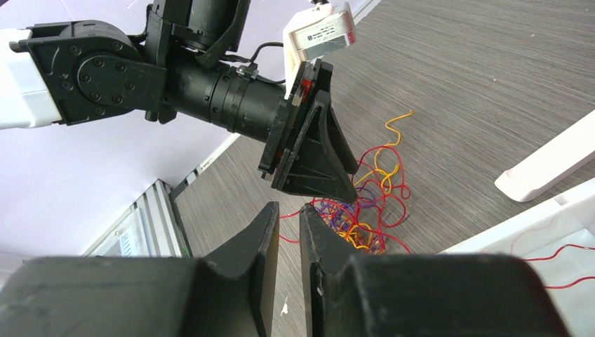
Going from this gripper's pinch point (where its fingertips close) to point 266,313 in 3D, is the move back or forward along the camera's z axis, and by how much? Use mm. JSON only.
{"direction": "back", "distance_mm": 59}

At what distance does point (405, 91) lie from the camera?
0.425 metres

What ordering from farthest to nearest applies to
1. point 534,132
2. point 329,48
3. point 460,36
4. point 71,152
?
1. point 71,152
2. point 460,36
3. point 534,132
4. point 329,48

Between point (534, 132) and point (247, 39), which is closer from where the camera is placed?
point (534, 132)

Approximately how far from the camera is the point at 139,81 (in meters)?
0.218

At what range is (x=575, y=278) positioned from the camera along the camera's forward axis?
244 mm

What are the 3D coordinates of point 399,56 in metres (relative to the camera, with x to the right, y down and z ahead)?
(0.162, -0.178, 0.463)

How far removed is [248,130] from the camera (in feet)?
0.874

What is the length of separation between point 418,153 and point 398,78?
13.4 centimetres

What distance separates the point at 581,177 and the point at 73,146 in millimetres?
709

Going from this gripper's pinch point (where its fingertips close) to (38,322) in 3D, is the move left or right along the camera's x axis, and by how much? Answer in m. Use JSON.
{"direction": "left", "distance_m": 0.023}

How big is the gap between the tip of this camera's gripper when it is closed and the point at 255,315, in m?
0.082

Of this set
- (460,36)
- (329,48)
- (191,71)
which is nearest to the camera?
(329,48)

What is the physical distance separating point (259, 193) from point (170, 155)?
26.8cm

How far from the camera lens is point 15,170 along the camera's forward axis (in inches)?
20.27

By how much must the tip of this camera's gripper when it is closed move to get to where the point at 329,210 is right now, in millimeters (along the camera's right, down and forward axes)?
(50, 31, 247)

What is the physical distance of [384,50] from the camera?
1.596 ft

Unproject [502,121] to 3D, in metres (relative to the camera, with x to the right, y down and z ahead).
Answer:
(0.234, -0.057, 0.336)

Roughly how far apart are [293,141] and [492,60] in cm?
30.4

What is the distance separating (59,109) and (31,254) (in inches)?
23.17

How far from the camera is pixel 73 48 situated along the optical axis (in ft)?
0.637

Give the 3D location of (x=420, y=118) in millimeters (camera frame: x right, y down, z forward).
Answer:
(165, -70, 393)

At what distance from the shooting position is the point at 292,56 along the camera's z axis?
22.6cm

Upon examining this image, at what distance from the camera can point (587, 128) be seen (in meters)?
0.273

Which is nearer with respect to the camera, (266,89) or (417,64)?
(266,89)

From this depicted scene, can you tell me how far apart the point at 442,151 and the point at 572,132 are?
0.115m

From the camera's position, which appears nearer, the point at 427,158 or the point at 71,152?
the point at 427,158
